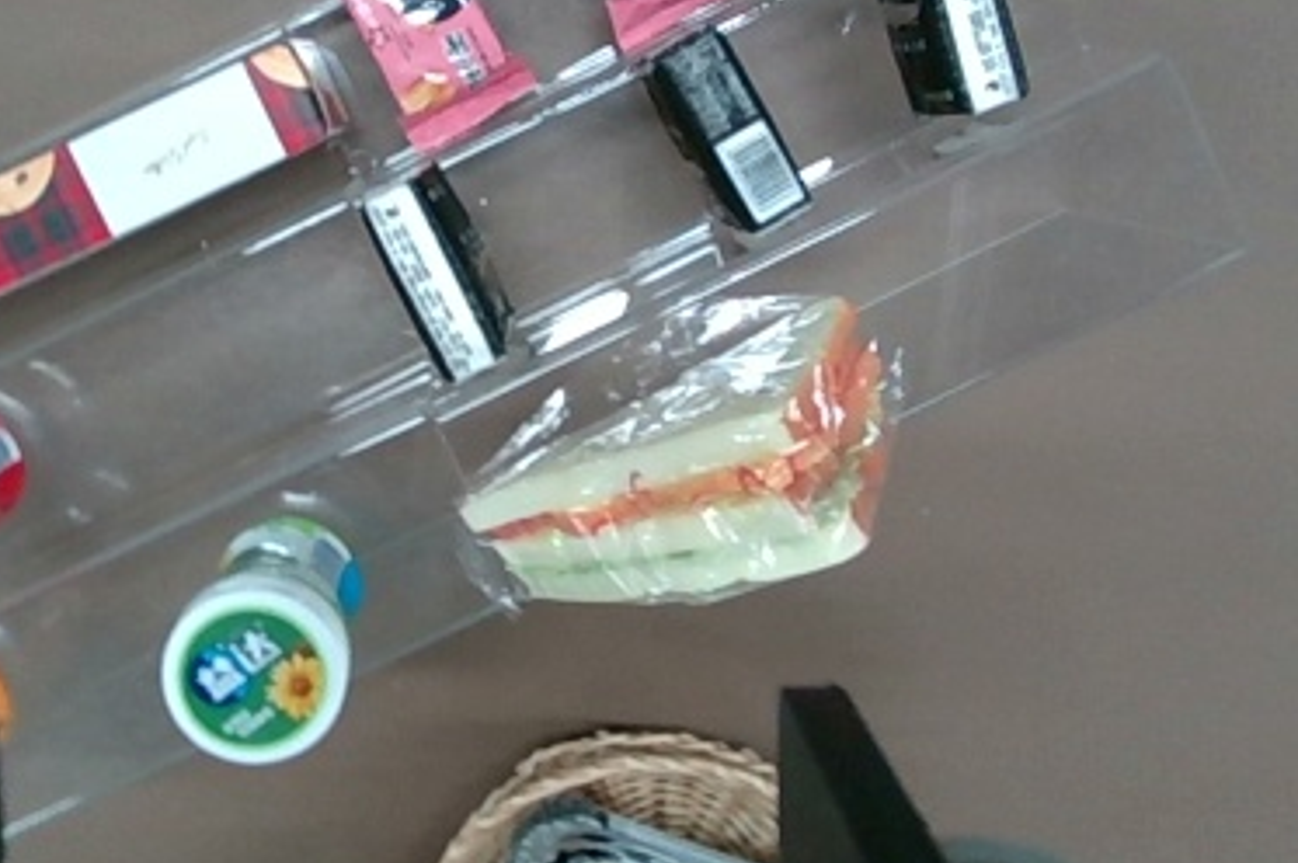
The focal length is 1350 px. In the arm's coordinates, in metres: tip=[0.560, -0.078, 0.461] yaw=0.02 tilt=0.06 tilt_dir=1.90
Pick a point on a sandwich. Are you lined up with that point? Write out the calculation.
Sandwich: at (697, 461)
Where the gripper would land: (481, 326)
Error right in the picture ≈ 0.066 m
Error up in the picture ≈ -0.030 m
Picture right, in the arm's axes = (cos(yaw), sin(yaw)) = (cos(0.02), sin(0.02)) = (1.000, 0.020)
Picture up, in the arm's axes = (-sin(yaw), cos(yaw)) = (-0.020, 1.000)
Move = error right · picture right + error up · picture up = 0.066 · (1.000, 0.020) + (-0.030) · (-0.020, 1.000) = (0.067, -0.029) m
Target = tip + move = (0.560, -0.078) + (0.067, -0.029) = (0.627, -0.107) m
Distance to move = √(0.067² + (-0.029)²) = 0.073 m
Lined up (within 0.02 m)? 0.073 ≥ 0.02, so no
